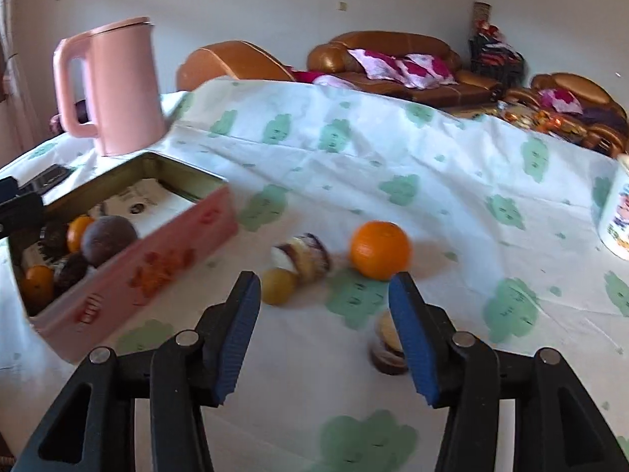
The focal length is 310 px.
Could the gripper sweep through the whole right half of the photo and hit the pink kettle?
No
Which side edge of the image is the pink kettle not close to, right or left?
Right
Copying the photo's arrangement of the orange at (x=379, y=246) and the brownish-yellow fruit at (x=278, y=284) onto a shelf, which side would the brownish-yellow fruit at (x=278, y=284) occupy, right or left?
Left
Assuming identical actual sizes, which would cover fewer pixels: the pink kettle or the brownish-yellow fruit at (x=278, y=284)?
The pink kettle
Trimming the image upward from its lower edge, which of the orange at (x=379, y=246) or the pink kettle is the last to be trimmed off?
The pink kettle
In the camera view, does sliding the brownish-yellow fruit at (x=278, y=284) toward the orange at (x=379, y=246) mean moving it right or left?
Right
